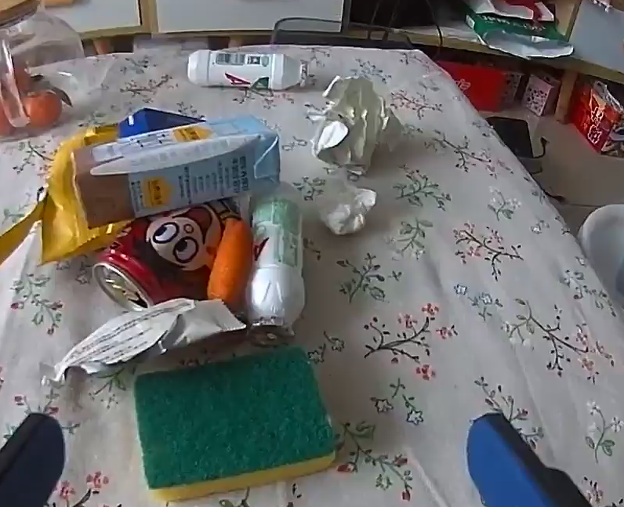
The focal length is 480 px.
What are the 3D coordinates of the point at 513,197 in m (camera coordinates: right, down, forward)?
(0.175, -0.050, 0.391)

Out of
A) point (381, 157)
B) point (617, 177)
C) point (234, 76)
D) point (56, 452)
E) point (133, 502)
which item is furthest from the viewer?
point (617, 177)

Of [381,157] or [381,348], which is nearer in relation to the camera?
[381,348]

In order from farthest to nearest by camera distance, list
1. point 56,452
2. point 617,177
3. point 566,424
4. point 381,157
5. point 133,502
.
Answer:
point 617,177
point 381,157
point 566,424
point 133,502
point 56,452

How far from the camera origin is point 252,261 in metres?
0.268

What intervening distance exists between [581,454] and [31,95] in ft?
1.638

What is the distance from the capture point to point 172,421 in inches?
7.94

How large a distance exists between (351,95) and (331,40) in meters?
0.657

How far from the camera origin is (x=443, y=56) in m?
1.068

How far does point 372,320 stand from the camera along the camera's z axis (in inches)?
11.46

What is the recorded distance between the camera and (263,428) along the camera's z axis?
20.5 centimetres

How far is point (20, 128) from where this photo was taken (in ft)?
1.228

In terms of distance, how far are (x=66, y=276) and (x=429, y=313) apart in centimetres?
23.4

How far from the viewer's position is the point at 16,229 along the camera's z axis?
0.261 meters

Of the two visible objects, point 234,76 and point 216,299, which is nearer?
point 216,299

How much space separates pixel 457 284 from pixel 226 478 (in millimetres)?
200

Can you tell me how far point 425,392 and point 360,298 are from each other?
7.3 centimetres

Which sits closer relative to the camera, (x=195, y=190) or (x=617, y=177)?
(x=195, y=190)

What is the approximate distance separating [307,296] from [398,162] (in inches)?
6.64

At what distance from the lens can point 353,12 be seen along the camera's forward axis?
88.8 centimetres

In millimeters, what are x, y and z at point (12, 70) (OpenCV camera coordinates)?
(-242, -157, 323)

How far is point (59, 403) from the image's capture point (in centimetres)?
22.5

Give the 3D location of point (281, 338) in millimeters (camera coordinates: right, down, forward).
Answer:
(-16, 46, 258)
